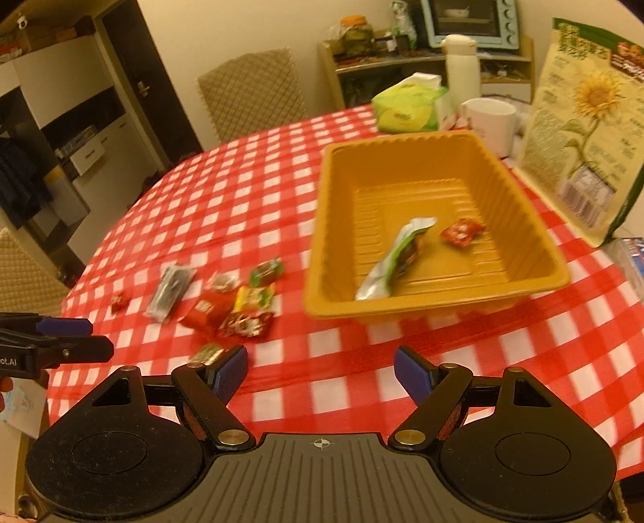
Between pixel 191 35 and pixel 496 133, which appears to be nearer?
pixel 496 133

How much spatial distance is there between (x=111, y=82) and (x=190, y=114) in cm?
204.5

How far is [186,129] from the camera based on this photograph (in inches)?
107.61

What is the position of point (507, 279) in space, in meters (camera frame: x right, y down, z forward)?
(0.187, 0.001, 0.261)

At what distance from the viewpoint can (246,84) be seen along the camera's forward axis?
1064mm

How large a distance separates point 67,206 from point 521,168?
2.736 meters

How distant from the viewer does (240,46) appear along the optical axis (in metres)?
1.059

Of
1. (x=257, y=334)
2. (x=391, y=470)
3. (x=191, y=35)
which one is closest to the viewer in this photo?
(x=391, y=470)

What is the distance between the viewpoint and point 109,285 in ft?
1.395

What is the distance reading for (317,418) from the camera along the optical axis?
0.738 ft

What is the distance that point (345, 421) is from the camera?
218 mm

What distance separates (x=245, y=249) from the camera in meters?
0.390

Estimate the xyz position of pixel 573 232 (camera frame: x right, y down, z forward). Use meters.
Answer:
(0.309, -0.056, 0.269)

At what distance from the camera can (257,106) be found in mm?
1135

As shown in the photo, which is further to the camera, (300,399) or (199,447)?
(300,399)

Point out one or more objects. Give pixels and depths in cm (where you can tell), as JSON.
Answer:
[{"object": "large sunflower-seed bag", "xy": [588, 133]}, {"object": "green tissue pack", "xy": [407, 107], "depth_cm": 45.6}, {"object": "dark silver packet", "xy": [171, 291], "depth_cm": 35.0}, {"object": "white mug", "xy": [493, 123], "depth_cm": 35.2}, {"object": "small red candy", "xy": [461, 232], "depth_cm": 29.5}, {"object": "long silver-green packet", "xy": [397, 258], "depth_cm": 27.5}]

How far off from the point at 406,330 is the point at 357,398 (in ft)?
0.244

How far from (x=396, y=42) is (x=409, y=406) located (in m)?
1.280
